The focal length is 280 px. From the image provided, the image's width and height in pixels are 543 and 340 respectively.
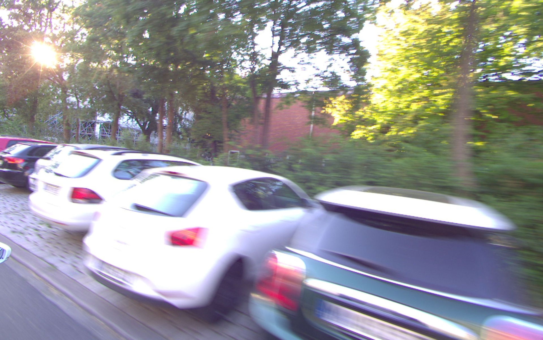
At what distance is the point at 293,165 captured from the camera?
8.00 m

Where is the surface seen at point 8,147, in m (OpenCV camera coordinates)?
(-7.66, -0.83, 8.09)

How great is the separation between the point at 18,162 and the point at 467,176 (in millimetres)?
10603

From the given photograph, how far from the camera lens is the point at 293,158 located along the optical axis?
26.7 ft

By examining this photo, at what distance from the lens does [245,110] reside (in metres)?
11.0

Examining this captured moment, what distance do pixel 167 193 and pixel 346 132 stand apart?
68.5ft

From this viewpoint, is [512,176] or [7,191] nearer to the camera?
[512,176]

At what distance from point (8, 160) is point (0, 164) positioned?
2.82 ft

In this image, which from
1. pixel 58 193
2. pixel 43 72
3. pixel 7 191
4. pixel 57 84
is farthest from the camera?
pixel 57 84

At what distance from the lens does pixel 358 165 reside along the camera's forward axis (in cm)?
589

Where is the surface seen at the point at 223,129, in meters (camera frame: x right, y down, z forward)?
(-1.94, -1.82, 11.00)

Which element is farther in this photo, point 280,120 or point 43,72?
point 280,120

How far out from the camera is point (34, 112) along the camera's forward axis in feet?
65.4

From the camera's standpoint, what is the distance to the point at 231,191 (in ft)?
9.40

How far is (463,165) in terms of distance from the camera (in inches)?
194

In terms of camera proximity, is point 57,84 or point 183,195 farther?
point 57,84

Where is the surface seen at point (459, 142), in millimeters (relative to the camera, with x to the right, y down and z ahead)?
(3278, -599, 4907)

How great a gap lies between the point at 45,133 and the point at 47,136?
1.01 ft

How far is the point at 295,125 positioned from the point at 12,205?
2277cm

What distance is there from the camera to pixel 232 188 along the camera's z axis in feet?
9.50

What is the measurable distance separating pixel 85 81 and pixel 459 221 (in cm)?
1622

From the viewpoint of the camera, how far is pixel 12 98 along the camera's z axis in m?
18.5

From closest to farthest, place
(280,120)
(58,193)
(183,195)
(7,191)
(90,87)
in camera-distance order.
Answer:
1. (183,195)
2. (58,193)
3. (7,191)
4. (90,87)
5. (280,120)
